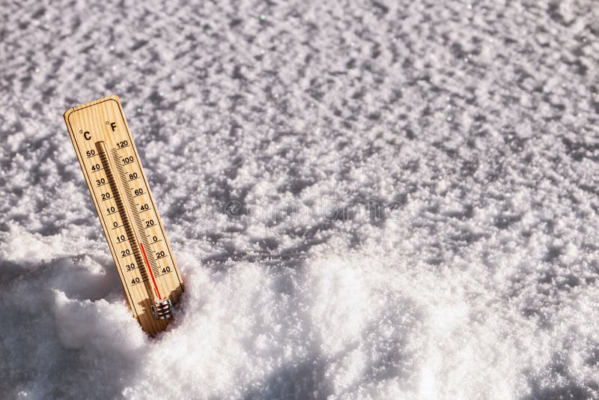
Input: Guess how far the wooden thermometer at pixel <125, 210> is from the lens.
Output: 66.8 centimetres
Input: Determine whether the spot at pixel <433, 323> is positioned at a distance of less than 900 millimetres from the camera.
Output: yes
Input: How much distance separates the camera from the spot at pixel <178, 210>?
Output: 83.5 centimetres
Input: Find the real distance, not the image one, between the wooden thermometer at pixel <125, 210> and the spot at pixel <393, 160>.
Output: 30.5 centimetres
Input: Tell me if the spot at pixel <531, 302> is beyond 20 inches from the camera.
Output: yes
